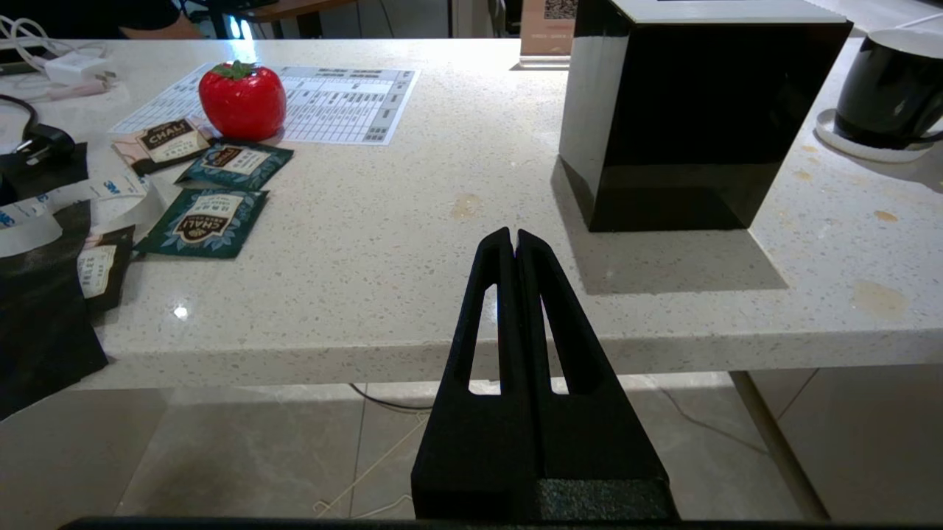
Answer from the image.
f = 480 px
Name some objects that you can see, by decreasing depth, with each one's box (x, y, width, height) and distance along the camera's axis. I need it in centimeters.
white charger: [42, 52, 74, 33], 60.0 cm
white printed paper: [110, 63, 309, 82], 57.7 cm
white coaster: [815, 108, 118, 55], 51.1 cm
brown tea packet: [113, 117, 101, 59], 47.8 cm
red tomato: [198, 60, 88, 81], 46.4 cm
black mug: [835, 29, 108, 120], 44.6 cm
green tea packet: [176, 139, 118, 52], 44.5 cm
green tea packet: [135, 189, 133, 69], 38.5 cm
white tape strip: [0, 175, 164, 82], 37.2 cm
white printed paper: [77, 245, 39, 54], 35.3 cm
black box: [560, 0, 292, 231], 31.7 cm
black cloth: [0, 144, 108, 276], 31.0 cm

